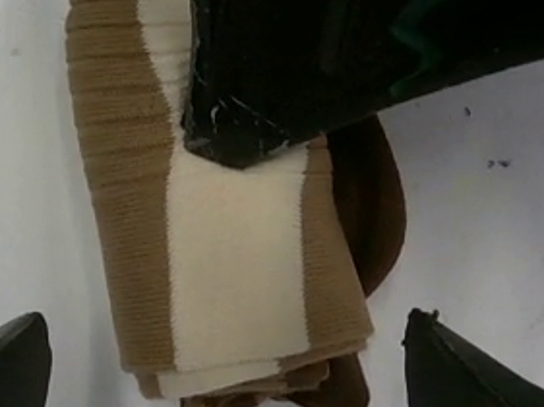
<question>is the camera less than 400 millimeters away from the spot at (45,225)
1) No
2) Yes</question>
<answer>2) Yes</answer>
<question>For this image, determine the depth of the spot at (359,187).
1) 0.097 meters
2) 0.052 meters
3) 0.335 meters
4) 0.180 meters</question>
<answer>4) 0.180 meters</answer>
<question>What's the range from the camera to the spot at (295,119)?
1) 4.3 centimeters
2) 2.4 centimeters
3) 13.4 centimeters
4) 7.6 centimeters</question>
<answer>3) 13.4 centimeters</answer>
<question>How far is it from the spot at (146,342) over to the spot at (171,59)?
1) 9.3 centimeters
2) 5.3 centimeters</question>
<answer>2) 5.3 centimeters</answer>
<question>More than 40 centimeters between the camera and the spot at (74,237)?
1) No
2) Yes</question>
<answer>1) No</answer>
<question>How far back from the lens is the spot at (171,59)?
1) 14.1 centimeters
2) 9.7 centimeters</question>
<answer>1) 14.1 centimeters</answer>
